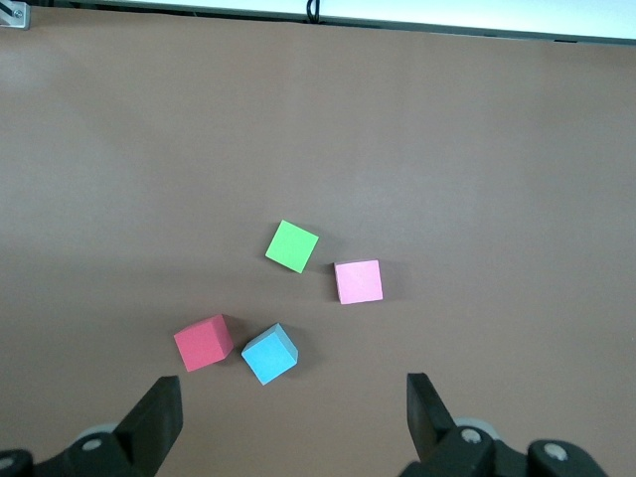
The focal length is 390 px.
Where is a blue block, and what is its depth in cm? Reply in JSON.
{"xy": [270, 353], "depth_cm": 56.5}
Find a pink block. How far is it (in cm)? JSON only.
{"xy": [204, 343], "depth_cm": 56.6}
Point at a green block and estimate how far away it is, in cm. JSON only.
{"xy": [292, 243], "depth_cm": 56.4}
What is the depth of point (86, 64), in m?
0.623
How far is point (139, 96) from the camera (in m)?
0.623
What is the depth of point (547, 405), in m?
0.623
